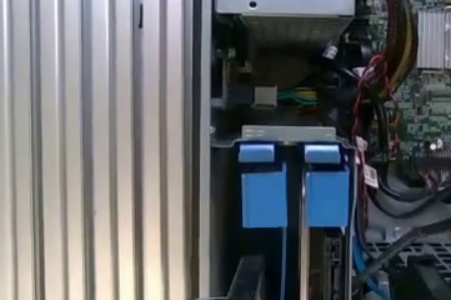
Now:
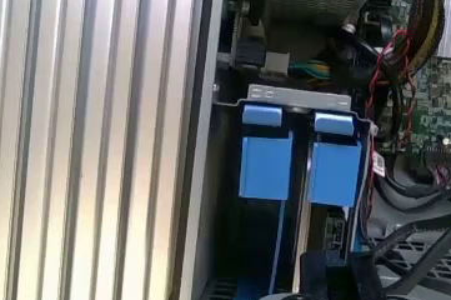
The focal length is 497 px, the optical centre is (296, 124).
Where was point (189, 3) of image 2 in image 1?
[179, 39]
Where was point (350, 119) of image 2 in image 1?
[336, 148]
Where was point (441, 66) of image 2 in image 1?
[422, 76]
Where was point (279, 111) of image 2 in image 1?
[271, 148]
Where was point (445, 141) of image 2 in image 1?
[432, 146]
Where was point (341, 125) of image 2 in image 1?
[329, 155]
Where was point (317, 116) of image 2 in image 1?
[307, 149]
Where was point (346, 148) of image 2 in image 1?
[336, 174]
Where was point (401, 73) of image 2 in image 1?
[382, 91]
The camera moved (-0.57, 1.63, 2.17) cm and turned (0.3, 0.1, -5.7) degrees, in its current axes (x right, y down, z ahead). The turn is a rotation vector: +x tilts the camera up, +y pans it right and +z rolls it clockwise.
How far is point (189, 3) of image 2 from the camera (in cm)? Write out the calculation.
Match in image 1: (179, 39)
Lens distortion: small
With the camera's turn undone = (179, 39) rotated by (-0.3, -0.1, 5.7) degrees = (187, 30)
Parallax in y = 30 - 3 = 27 px
Pixels from centre = 30 - 124 = -94 px
Depth = (focal length * move down - pixels from centre * move ahead) / parallax = (497 * 1.63 - (-94) * 2.17) / 27 = (810.11 - (-203.98)) / 27 = 1014.09 / 27 = 37.6 cm
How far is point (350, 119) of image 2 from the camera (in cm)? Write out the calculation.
Match in image 1: (336, 148)
Lens distortion: small
With the camera's turn undone = (336, 148) rotated by (-0.3, -0.1, 5.7) degrees = (332, 154)
Parallax in y = 154 - 119 = 35 px
Pixels from centre = 154 - 124 = 30 px
Depth = (focal length * move down - pixels from centre * move ahead) / parallax = (497 * 1.63 - 30 * 2.17) / 35 = (810.11 - 65.1) / 35 = 745.01 / 35 = 21.3 cm
